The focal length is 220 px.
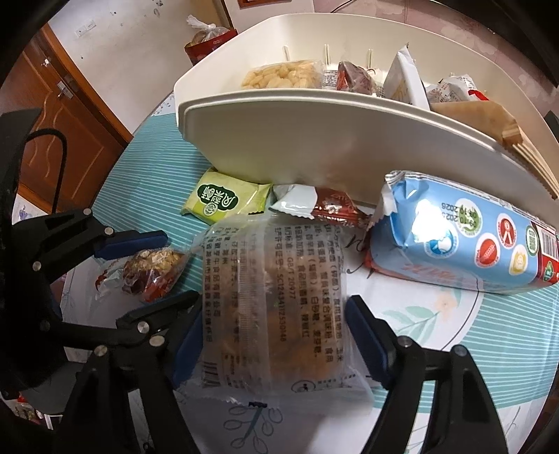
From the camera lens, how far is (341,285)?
100 millimetres

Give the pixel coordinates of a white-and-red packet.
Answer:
[314,206]

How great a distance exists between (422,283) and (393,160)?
76mm

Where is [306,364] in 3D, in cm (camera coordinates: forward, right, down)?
(8.8, 1.2, 5.8)

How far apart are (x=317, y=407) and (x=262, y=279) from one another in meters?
0.075

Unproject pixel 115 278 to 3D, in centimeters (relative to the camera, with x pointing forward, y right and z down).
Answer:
(8.5, -8.5, 1.9)

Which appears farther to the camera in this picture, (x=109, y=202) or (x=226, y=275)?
(x=109, y=202)

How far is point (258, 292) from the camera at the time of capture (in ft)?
0.321

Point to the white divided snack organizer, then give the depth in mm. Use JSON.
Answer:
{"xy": [314, 140], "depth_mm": 70}

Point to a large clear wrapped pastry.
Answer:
(276, 300)

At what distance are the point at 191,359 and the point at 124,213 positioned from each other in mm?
165

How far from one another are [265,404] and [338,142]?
4.80 inches

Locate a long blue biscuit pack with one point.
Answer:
(461, 244)

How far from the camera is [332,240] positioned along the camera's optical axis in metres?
0.105

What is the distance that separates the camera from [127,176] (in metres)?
0.187

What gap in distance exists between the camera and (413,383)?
47mm

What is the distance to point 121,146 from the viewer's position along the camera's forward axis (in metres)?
1.349

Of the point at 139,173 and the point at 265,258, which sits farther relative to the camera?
the point at 139,173

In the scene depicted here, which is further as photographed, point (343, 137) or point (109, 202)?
point (109, 202)

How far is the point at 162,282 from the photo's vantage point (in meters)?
0.109

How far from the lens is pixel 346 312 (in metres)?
0.097
